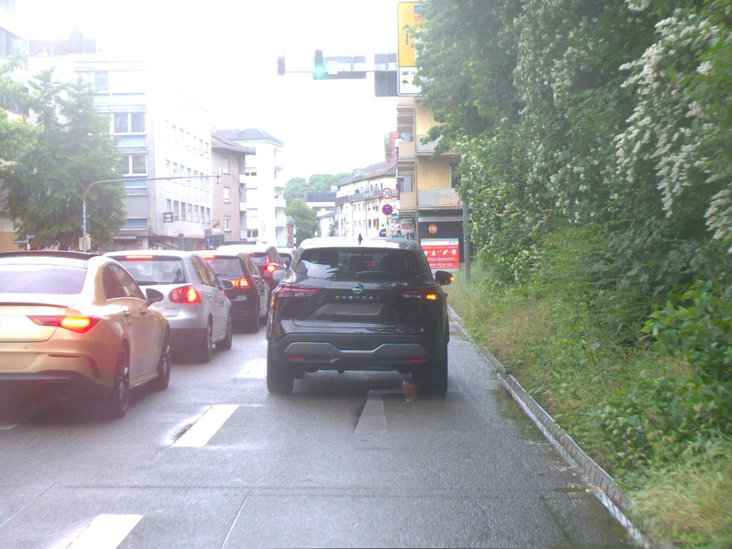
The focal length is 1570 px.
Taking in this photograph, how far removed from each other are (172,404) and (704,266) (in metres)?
5.46

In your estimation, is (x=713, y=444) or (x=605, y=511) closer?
(x=713, y=444)

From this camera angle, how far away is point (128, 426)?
1300 cm

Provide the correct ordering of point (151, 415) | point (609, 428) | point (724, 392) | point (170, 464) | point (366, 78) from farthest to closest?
point (366, 78) > point (151, 415) > point (170, 464) > point (609, 428) > point (724, 392)

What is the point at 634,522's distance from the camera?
8820 millimetres

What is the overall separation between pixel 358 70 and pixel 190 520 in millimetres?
42370

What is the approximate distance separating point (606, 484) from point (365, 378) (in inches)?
197

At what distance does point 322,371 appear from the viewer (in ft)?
49.1

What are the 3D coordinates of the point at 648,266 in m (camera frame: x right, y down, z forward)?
(2.15, -0.06, 11.95)

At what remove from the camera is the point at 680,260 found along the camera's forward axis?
11.8 m

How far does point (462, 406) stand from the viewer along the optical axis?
14993 mm

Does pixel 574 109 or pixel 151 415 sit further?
pixel 151 415

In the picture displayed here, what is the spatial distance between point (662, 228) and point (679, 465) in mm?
3432

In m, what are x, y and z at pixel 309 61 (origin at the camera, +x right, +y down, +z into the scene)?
(-1.79, -6.76, 50.05)

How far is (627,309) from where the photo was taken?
41.1 ft

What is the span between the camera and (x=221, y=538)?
8.18 m

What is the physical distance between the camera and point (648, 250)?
1200 cm

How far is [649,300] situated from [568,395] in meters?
1.27

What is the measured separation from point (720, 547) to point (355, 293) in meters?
8.39

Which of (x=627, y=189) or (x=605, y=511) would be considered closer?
(x=605, y=511)

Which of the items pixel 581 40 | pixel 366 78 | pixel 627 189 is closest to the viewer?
pixel 627 189

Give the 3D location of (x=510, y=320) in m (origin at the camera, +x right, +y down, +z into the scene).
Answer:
(2.09, 0.66, 22.63)

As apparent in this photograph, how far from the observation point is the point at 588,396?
11.7 meters
